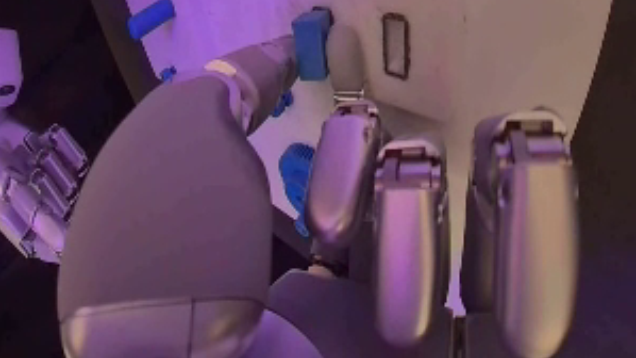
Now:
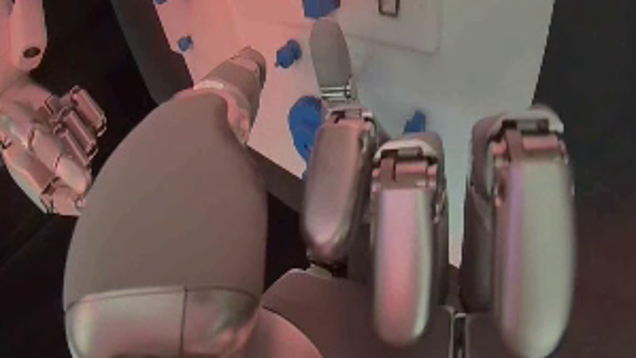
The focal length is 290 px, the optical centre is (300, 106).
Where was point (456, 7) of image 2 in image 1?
[476, 71]
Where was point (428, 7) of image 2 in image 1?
[444, 71]
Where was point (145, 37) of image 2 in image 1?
[131, 58]
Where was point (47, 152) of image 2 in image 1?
[23, 204]
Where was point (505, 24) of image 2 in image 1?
[532, 95]
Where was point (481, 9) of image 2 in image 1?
[507, 76]
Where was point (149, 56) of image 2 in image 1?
[136, 78]
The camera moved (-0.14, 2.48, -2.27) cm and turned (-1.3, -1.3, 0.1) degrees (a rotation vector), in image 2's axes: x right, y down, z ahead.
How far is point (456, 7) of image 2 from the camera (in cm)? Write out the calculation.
Match in image 1: (476, 71)
Lens distortion: too large to triangulate
Depth by eye ≈ 12.6 cm
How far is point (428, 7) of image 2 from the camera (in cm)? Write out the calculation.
Match in image 1: (444, 71)
Lens distortion: too large to triangulate
Depth by eye ≈ 13.0 cm
